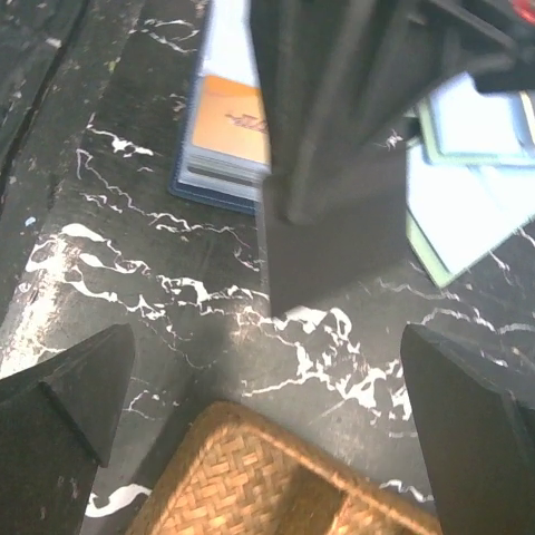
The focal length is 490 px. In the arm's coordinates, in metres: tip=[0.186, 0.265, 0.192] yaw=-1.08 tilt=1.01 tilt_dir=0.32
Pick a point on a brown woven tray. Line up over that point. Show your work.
Brown woven tray: pixel (245, 480)
Spot straight below the gripper: (188, 328)
Error right in the picture ≈ 0.038 m
Error up in the picture ≈ -0.099 m
Picture right, in the arm's axes = (cos(yaw), sin(yaw)) = (cos(-1.08), sin(-1.08)) = (0.471, -0.882)
Picture up, in the arm's axes = (-sin(yaw), cos(yaw)) = (0.882, 0.471)
Move = error right · picture right + error up · picture up = 0.038 · (0.471, -0.882) + (-0.099) · (0.882, 0.471) = (-0.069, -0.080) m
New position = tip + move = (0.186, 0.265) + (-0.069, -0.080) = (0.117, 0.185) m
Length of the move = √((-0.069)² + (-0.080)²) = 0.106 m
Lined up to begin with (within 0.02 m)? 0.106 ≥ 0.02, so no
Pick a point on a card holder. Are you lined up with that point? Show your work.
Card holder: pixel (223, 134)
Spot straight below the gripper: (188, 328)
Error right in the picture ≈ 0.018 m
Error up in the picture ≈ 0.125 m
Picture right, in the arm's axes = (cos(yaw), sin(yaw)) = (cos(-1.08), sin(-1.08)) = (0.471, -0.882)
Picture up, in the arm's axes = (-sin(yaw), cos(yaw)) = (0.882, 0.471)
Move = error right · picture right + error up · picture up = 0.018 · (0.471, -0.882) + 0.125 · (0.882, 0.471) = (0.119, 0.043) m
New position = tip + move = (0.186, 0.265) + (0.119, 0.043) = (0.305, 0.308) m
Length of the move = √(0.119² + 0.043²) = 0.127 m
Lined up (within 0.02 m)? 0.127 ≥ 0.02, so no
